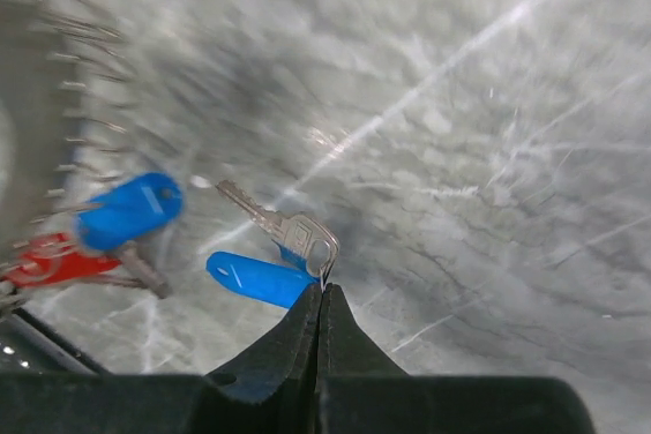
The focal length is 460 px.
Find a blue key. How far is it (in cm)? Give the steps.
Location: (143, 204)
Endpoints: (79, 235), (178, 188)
Apparent size = sqrt((178 - 79)^2 + (235 - 188)^2) = 110 px
Actual size ≈ 4.3 cm
Depth = focal length * actual size / apparent size = 460 * 4.3 / 110 = 18.0 cm
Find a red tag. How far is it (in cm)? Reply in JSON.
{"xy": [54, 260], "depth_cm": 18.0}
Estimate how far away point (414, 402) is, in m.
0.033
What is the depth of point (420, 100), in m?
0.151
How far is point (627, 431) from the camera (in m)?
0.168
